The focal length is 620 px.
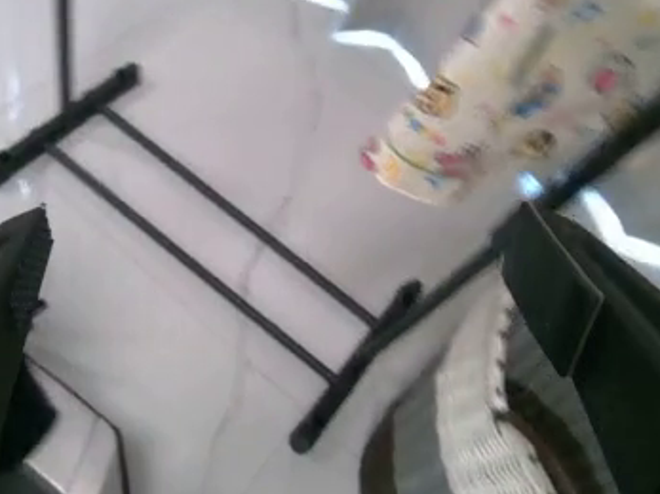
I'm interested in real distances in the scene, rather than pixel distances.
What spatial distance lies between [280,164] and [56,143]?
1.450ft

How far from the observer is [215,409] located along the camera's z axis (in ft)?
3.208

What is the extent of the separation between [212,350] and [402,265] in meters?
0.425

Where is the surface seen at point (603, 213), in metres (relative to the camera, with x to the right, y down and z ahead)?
(0.600, -0.076, 1.479)

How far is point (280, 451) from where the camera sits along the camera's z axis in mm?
986

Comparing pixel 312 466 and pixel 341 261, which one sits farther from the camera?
pixel 341 261

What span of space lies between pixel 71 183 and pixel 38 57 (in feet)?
1.014

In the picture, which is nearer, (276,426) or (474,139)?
(474,139)

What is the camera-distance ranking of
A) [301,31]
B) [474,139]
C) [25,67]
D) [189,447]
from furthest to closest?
[301,31] → [25,67] → [189,447] → [474,139]

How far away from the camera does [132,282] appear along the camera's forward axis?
3.354ft

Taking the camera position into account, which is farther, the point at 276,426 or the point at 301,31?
the point at 301,31

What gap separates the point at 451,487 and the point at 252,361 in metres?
0.405

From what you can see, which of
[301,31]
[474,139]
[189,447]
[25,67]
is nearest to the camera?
[474,139]

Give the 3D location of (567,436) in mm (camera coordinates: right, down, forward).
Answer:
(356, 289, 1007)

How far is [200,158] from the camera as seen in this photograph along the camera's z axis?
1.194 meters

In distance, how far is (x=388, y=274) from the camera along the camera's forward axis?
1.218 meters

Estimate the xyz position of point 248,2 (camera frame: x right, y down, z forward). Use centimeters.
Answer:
(-19.8, -58.2, 143.5)

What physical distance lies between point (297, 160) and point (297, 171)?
0.028 m

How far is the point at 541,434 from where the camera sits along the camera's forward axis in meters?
1.032

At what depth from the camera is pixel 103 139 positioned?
113.1cm

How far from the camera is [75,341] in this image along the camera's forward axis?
3.095 ft

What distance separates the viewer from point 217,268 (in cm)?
109.2

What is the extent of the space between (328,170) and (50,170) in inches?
21.76
